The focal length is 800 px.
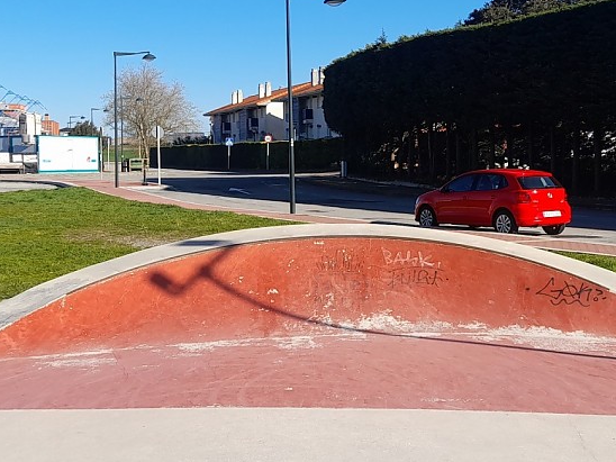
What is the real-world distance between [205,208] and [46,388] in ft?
70.8

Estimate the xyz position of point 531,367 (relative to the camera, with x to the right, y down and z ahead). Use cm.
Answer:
(190, 115, 675)

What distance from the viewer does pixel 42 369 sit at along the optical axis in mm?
7134

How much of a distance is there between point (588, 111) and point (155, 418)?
25784mm

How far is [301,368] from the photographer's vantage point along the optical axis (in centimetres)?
673

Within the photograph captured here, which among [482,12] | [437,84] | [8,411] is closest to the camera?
[8,411]

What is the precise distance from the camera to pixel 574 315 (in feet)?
27.8

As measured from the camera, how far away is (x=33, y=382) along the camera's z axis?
6603 millimetres

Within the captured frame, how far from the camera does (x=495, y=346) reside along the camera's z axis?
24.9ft

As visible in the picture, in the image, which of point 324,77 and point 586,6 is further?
point 324,77

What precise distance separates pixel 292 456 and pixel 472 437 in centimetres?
113

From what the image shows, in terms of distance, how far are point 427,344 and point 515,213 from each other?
12118 mm

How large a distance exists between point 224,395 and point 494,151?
30.3m

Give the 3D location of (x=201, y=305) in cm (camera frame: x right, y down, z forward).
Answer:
(-116, 81, 898)

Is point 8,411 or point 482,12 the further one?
point 482,12

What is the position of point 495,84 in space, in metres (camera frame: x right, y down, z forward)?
(7.56, -5.90, 31.36)

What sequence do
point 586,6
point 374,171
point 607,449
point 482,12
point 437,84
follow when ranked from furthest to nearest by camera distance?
point 482,12 > point 374,171 > point 437,84 > point 586,6 > point 607,449

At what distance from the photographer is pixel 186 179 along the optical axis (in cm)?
5320

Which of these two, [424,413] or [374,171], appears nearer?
[424,413]

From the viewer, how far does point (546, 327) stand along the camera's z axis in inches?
336

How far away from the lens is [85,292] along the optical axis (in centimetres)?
883

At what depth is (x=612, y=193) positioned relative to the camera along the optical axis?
28.9 metres

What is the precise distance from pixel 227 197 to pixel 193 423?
97.5 ft
